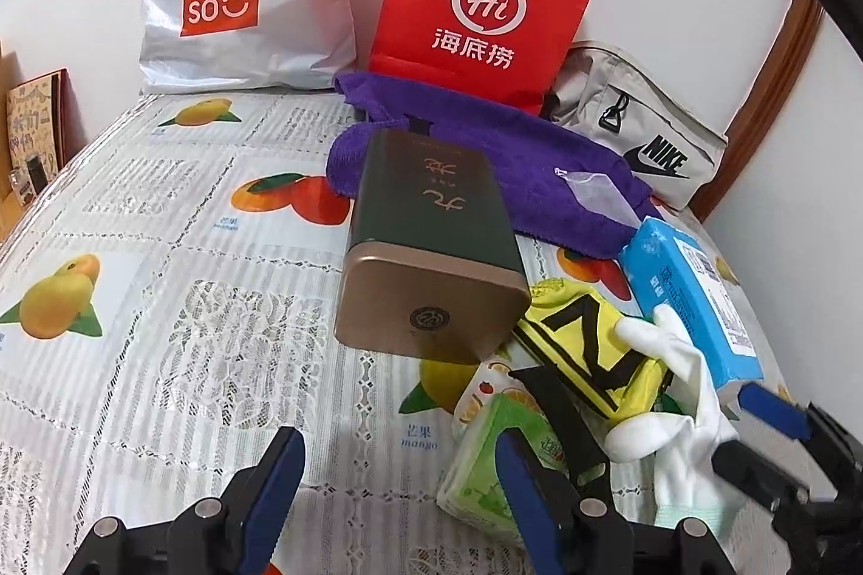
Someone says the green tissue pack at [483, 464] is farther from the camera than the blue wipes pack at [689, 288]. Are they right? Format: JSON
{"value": "no"}
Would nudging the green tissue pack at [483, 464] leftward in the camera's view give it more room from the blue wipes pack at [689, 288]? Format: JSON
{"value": "yes"}
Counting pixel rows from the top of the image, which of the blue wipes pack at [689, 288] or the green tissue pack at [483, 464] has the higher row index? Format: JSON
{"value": "the green tissue pack"}
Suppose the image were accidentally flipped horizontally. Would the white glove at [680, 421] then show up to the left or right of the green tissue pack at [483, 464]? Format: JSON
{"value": "left"}
